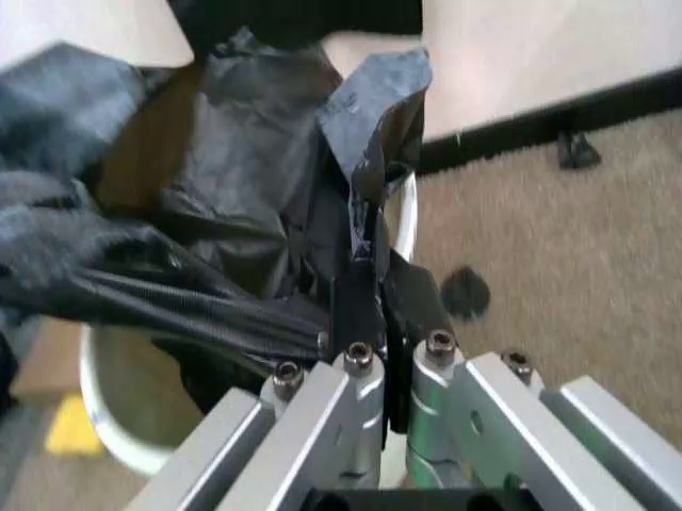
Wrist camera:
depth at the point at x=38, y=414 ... 618 millimetres
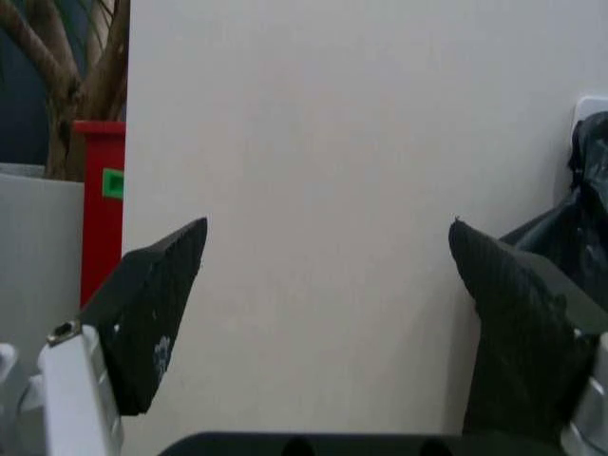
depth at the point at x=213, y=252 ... 411 millimetres
